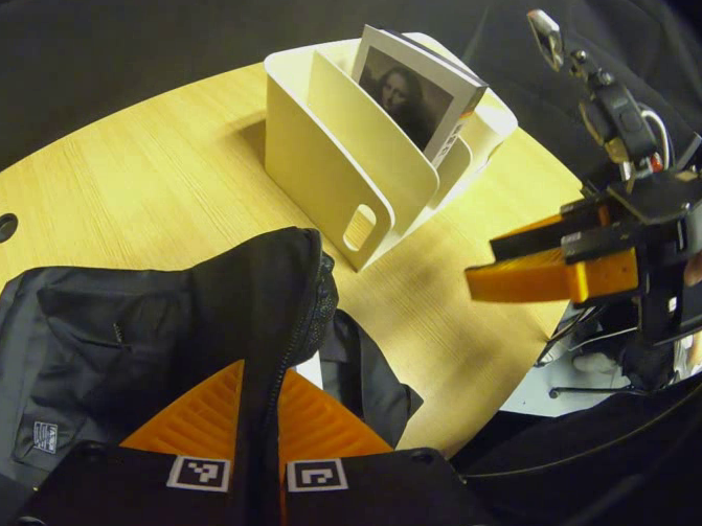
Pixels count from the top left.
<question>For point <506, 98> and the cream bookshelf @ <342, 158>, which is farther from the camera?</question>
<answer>point <506, 98></answer>
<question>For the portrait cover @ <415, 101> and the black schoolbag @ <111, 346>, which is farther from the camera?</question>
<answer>portrait cover</answer>
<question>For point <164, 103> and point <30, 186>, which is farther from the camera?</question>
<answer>point <164, 103></answer>
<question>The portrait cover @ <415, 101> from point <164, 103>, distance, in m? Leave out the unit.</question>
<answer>0.433</answer>
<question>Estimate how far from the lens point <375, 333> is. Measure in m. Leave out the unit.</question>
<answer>0.398</answer>
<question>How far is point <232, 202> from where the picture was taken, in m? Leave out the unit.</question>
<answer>0.420</answer>
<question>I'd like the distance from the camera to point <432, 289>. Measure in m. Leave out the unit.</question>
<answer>0.449</answer>
